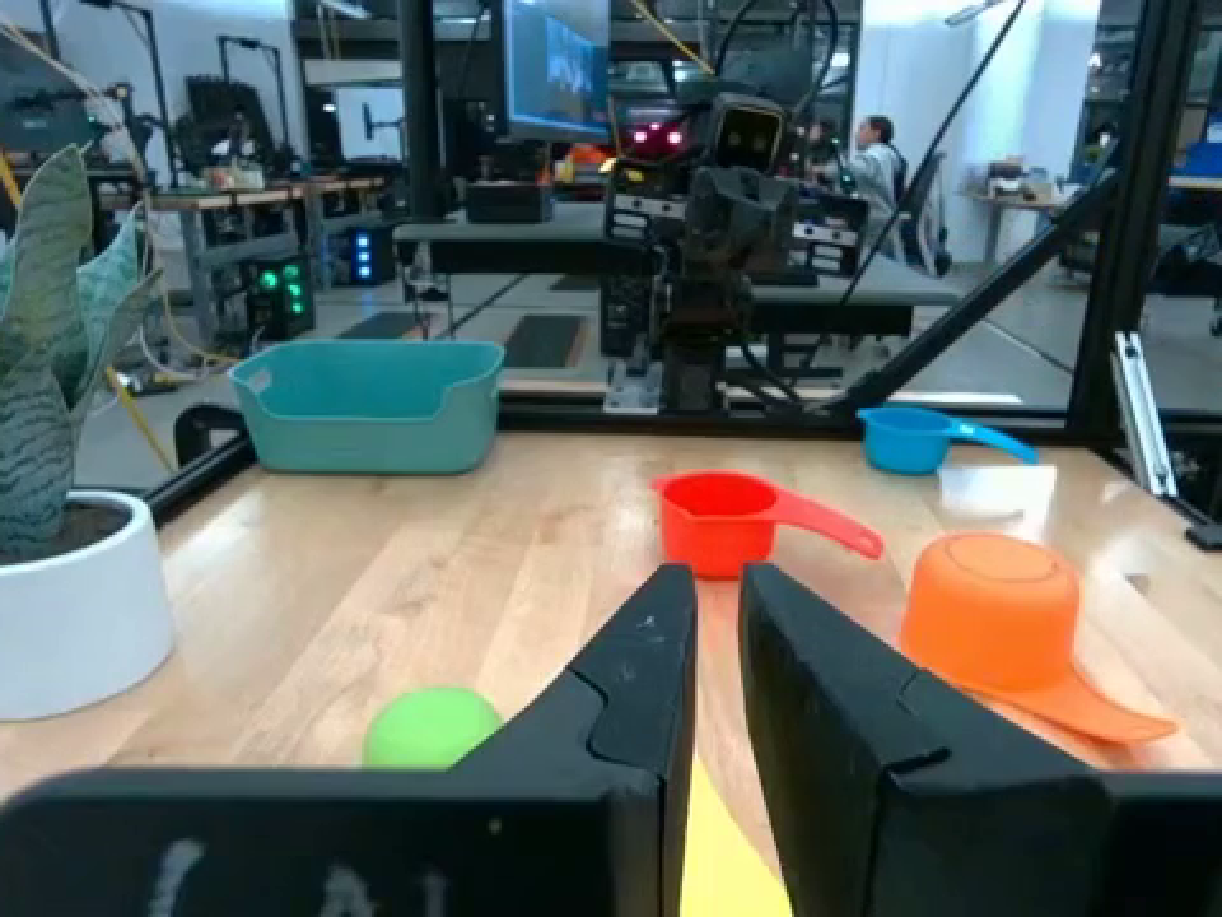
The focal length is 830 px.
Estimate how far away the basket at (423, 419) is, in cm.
63.4
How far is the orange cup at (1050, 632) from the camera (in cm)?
39.5
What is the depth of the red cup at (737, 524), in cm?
49.6
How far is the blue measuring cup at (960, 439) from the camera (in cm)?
64.2
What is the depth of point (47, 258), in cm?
31.5
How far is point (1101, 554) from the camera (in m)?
0.543
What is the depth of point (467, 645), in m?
0.432
